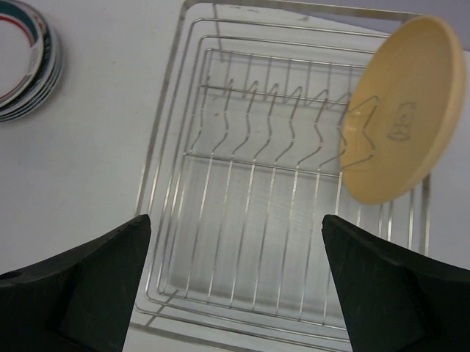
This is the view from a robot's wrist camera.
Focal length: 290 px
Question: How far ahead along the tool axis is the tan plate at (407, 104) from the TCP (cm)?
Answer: 17.8 cm

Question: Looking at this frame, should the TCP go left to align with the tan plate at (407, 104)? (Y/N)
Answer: N

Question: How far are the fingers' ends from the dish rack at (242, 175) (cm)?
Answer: 27.4 cm

